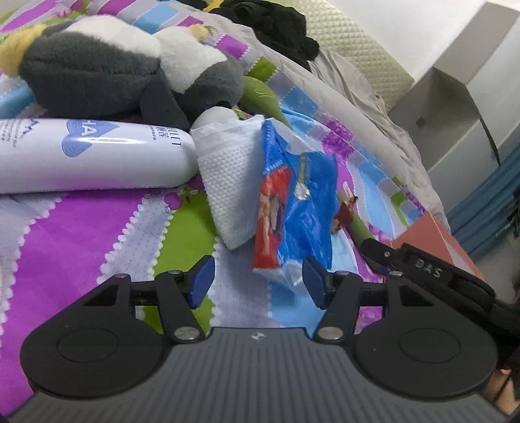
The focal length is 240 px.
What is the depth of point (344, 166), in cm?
51.0
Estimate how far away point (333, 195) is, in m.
0.24
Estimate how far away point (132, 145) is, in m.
0.17
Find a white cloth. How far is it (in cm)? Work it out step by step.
Location: (230, 155)
Opposite edges: (226, 120), (252, 236)
Size in the image = sqrt((252 - 226)**2 + (236 - 120)**2) = 119 px
Actual size ~ 11.0 cm
Depth = focal length * actual size / size in the image = 240 * 11.0 / 119 = 22.2 cm
